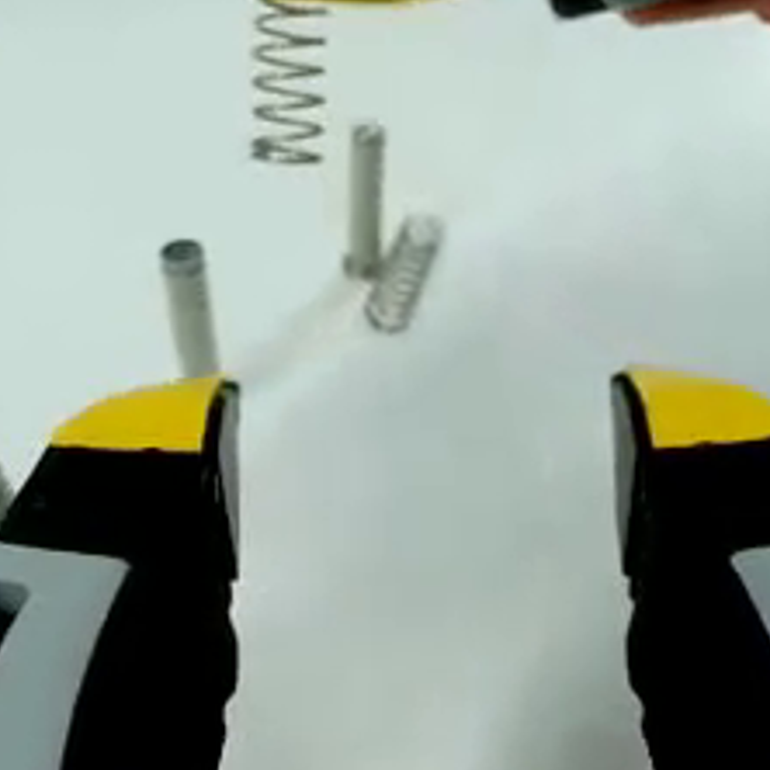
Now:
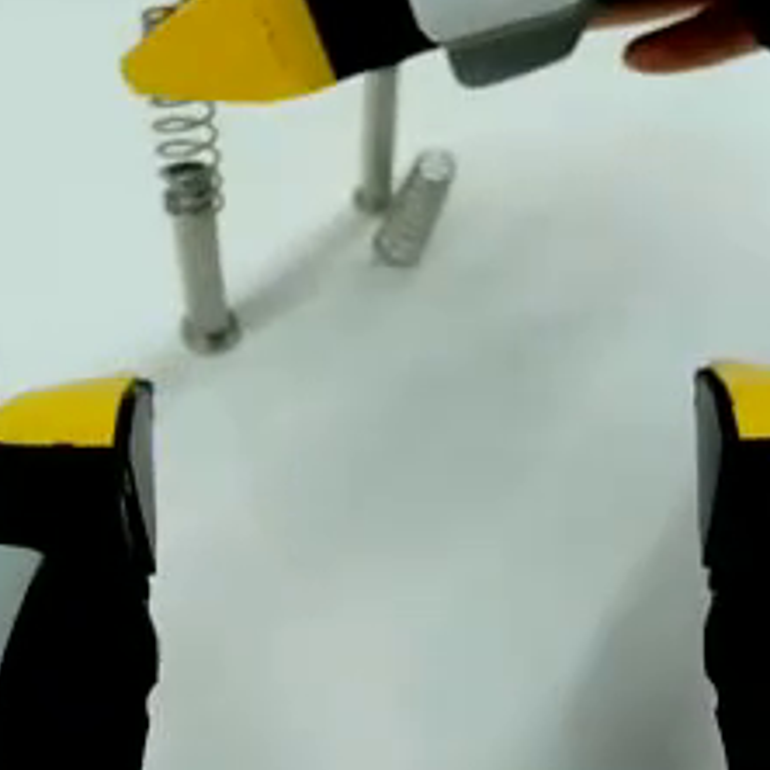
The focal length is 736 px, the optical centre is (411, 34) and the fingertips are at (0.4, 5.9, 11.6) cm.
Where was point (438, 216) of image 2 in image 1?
[427, 279]
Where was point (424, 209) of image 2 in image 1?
[413, 274]
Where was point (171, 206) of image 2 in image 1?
[165, 281]
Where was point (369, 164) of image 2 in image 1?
[357, 231]
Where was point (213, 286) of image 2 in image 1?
[207, 354]
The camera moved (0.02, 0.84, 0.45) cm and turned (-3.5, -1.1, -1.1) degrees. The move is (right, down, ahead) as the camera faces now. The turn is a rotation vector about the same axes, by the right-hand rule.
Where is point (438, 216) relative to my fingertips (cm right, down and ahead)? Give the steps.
Same point in image 1: (427, 279)
Lens distortion: too large to triangulate
Depth ~ 25.4 cm
Right of the camera = (x - centre x) * depth / focal length = (438 - 411) * 25.4 / 736 = 0.9 cm
Down from the camera = (y - centre y) * depth / focal length = (216 - 34) * 25.4 / 736 = 6.3 cm
Offset = (right, down, depth) - fingertips = (0.9, 6.3, 25.4) - (0.4, 5.9, 11.6) = (0.5, 0.4, 13.8) cm
Between the fingers? no
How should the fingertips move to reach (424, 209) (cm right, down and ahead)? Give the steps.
Same point in image 1: (413, 274)
Lens distortion: too large to triangulate
Depth ~ 24.6 cm
Right of the camera ~ 0.5 cm
Down from the camera ~ 6.0 cm
Offset = (right, down, depth) - fingertips = (0.5, 6.0, 24.6) - (0.4, 5.9, 11.6) = (0.1, 0.1, 13.0) cm
Between the fingers? no
